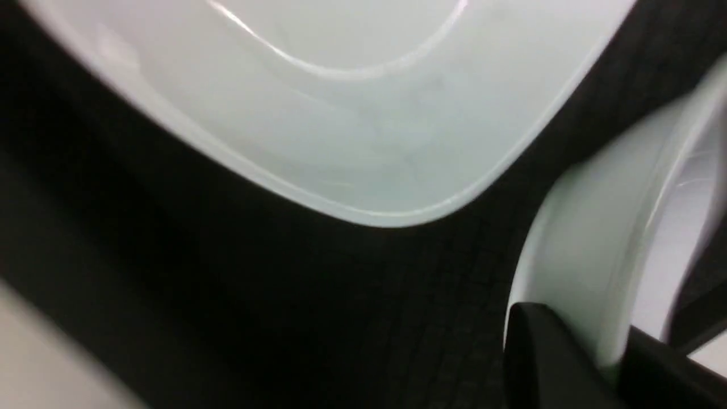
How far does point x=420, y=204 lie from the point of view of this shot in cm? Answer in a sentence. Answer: Point x=420, y=204 lies at roughly 16.1 cm from the camera.
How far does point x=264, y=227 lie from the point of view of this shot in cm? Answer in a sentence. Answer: Point x=264, y=227 lies at roughly 15.5 cm from the camera.
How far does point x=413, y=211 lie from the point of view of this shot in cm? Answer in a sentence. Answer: Point x=413, y=211 lies at roughly 16.1 cm from the camera.
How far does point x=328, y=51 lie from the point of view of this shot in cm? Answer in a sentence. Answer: Point x=328, y=51 lies at roughly 13.7 cm from the camera.
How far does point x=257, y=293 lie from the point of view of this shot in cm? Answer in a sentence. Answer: Point x=257, y=293 lies at roughly 16.1 cm from the camera.
